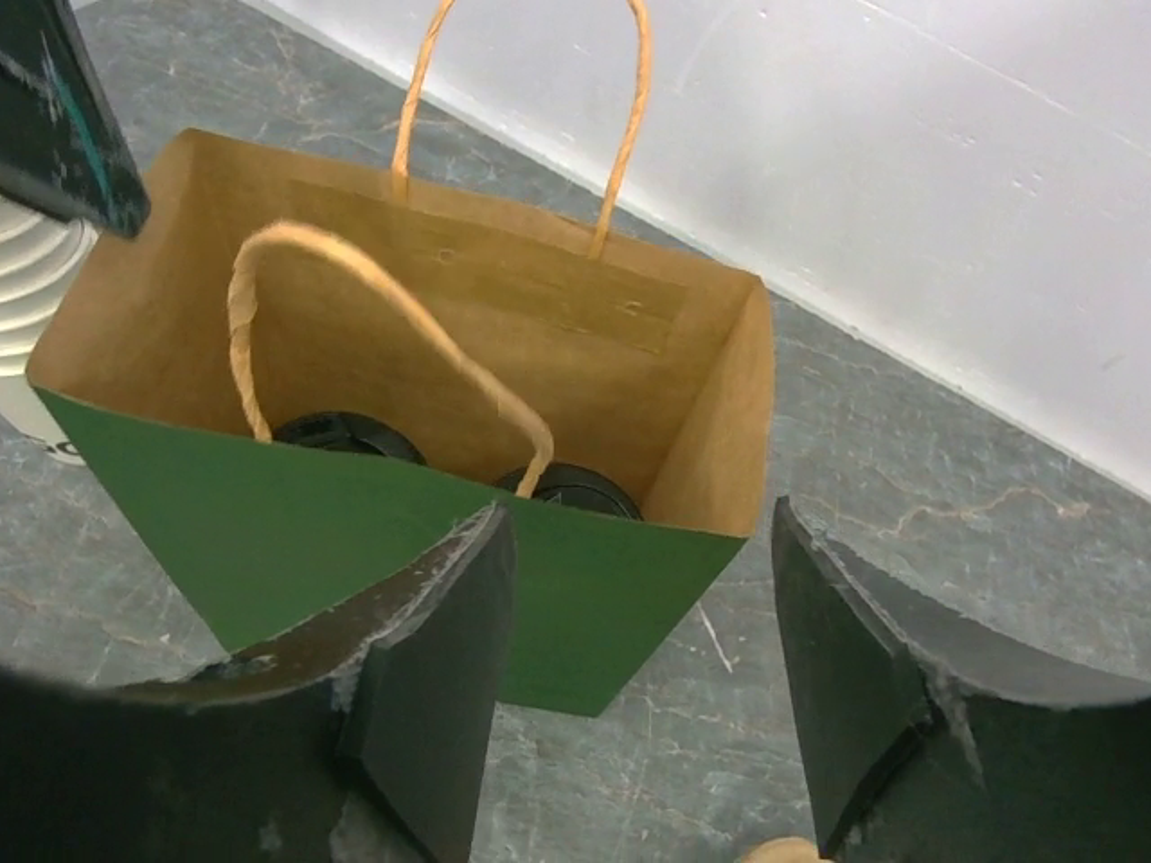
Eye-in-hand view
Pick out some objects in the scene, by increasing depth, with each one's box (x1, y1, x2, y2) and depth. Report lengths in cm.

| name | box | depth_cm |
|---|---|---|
| green paper bag | [27, 129, 773, 716] | 34.6 |
| black round lid | [273, 412, 426, 466] | 37.2 |
| black round lid | [495, 462, 642, 521] | 38.4 |

